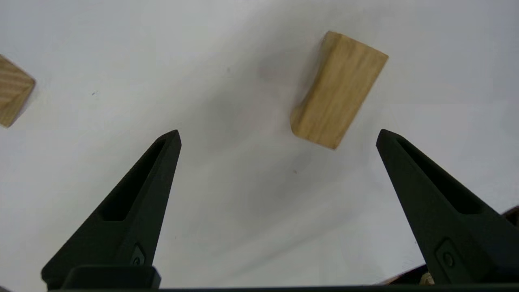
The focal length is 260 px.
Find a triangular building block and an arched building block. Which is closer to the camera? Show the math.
Triangular building block: pixel (13, 97), depth ≈ 17.0 cm
Arched building block: pixel (337, 91), depth ≈ 14.2 cm
Compare the depths: 14.2 < 17.0
Closer: arched building block
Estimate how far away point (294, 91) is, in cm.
17.5
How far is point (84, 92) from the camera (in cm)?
17.7
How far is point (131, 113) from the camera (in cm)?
18.4
